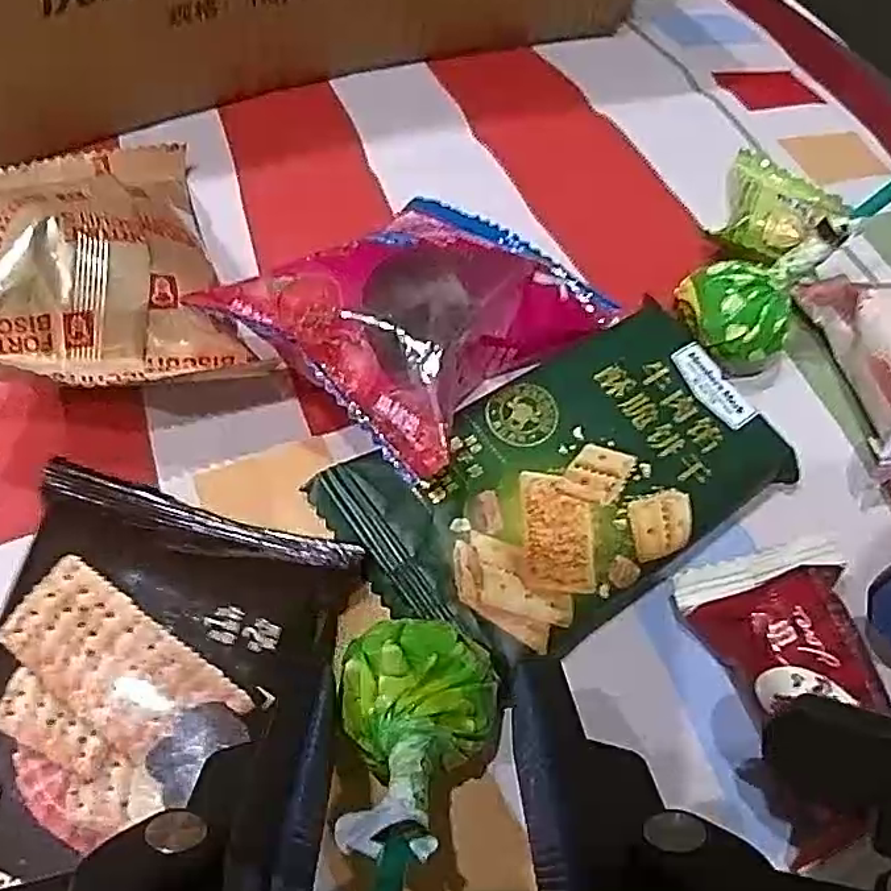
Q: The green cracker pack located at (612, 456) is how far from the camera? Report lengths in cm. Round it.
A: approx. 15 cm
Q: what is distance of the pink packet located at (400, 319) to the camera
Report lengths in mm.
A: approx. 142 mm
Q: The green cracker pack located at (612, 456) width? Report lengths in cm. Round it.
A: approx. 5 cm
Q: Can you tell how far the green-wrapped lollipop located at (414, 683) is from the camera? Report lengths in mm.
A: approx. 118 mm
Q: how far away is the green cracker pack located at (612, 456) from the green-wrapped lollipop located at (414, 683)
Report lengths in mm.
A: approx. 60 mm
